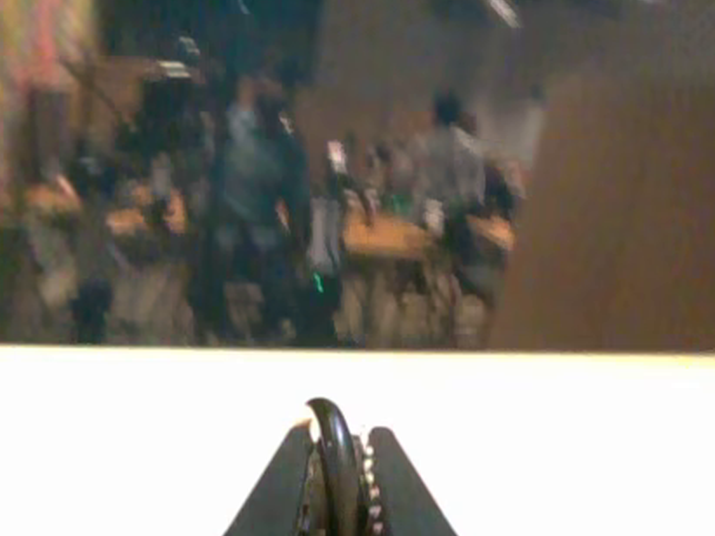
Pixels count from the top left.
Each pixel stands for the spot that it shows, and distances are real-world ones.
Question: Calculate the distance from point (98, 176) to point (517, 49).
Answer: Somewhere around 14.6 inches.

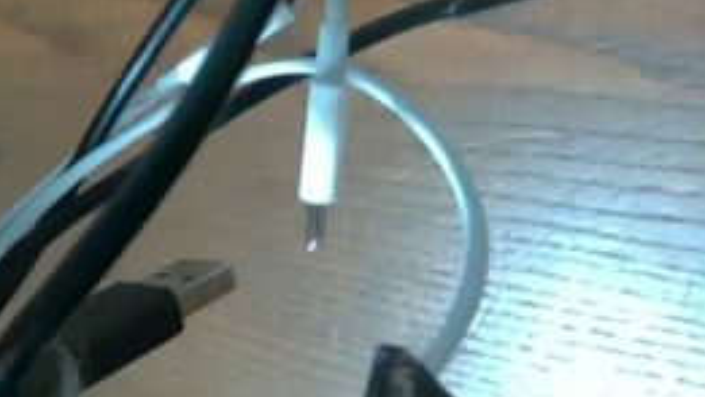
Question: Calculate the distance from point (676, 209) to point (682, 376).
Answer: Somewhere around 1.5 inches.

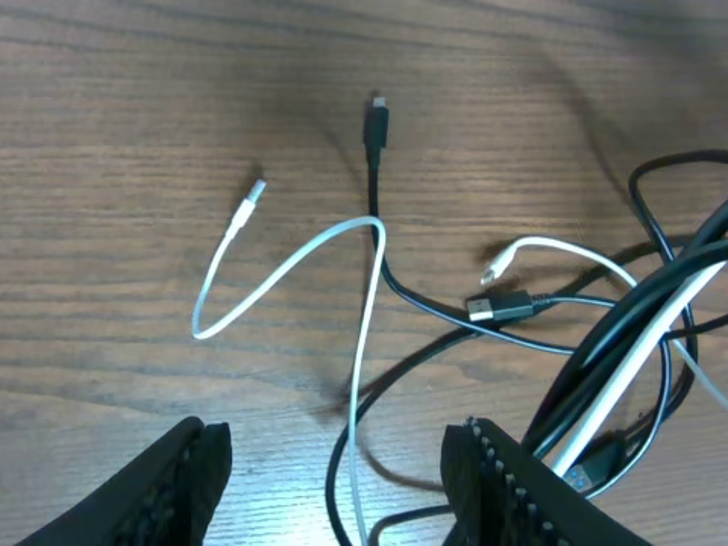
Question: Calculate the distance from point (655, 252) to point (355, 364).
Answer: Somewhere around 7.7 inches.

